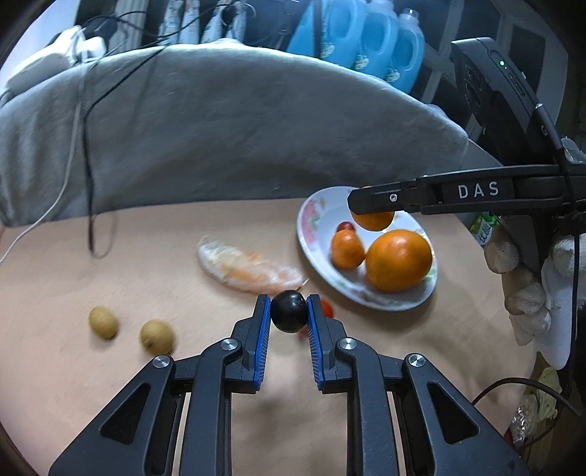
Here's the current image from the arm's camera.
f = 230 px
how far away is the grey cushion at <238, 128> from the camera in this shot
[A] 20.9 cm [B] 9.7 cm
[A]

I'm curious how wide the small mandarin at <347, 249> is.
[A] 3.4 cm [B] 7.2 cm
[A]

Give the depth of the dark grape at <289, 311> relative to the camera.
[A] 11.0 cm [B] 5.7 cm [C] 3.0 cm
[A]

